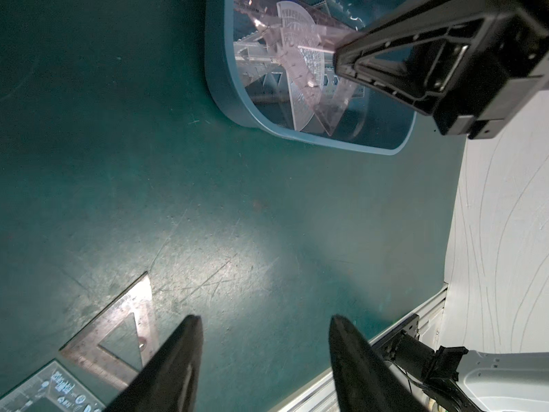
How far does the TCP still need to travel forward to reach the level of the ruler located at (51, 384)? 0.026 metres.
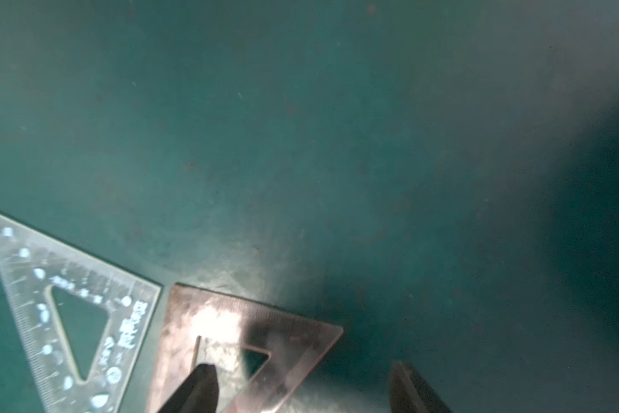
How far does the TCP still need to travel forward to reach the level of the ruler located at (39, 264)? 0.045 metres.
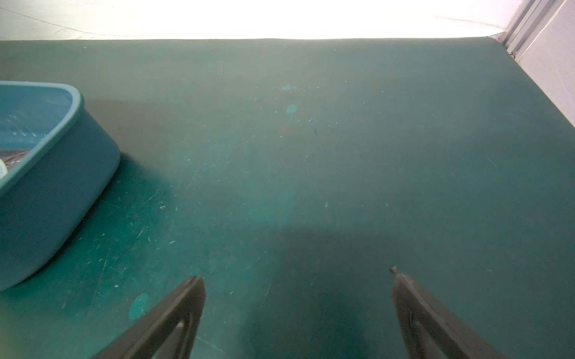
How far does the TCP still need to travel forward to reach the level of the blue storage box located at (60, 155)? 0.085 metres.
